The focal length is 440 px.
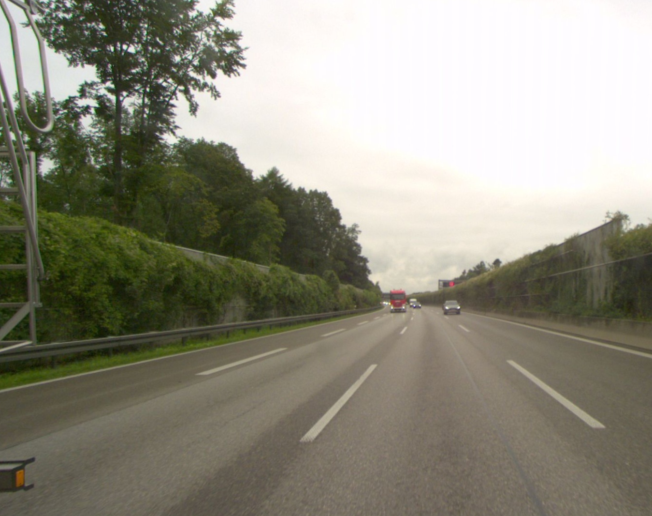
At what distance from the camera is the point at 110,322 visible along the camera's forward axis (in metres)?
17.0

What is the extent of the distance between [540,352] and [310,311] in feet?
98.8

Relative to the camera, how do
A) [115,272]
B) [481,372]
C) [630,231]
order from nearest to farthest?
[481,372] < [630,231] < [115,272]

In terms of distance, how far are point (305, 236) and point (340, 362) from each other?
6973cm

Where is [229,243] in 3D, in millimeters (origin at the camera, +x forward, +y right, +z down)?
(57405, -10516, -1443)

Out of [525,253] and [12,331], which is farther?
[525,253]

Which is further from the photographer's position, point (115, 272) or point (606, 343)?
point (115, 272)

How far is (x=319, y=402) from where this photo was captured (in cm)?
766

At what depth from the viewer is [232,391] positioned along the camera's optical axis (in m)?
9.19

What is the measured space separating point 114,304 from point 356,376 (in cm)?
1074

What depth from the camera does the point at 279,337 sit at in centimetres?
2350

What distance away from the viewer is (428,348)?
1509 cm

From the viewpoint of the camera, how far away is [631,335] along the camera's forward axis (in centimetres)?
1161

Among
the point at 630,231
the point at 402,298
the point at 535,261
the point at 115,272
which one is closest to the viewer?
the point at 630,231

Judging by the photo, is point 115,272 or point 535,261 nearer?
point 115,272

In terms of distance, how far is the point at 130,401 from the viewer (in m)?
8.93

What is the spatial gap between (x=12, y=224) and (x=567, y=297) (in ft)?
73.4

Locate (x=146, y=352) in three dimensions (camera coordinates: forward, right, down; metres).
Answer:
(19.28, -6.74, 3.82)

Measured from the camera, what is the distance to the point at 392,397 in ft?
24.6

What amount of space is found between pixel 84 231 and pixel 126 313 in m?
3.12

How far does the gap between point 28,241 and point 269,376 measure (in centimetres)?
790

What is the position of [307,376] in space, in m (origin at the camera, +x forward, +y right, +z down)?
(10.49, -0.33, 2.79)

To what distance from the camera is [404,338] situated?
19487 mm
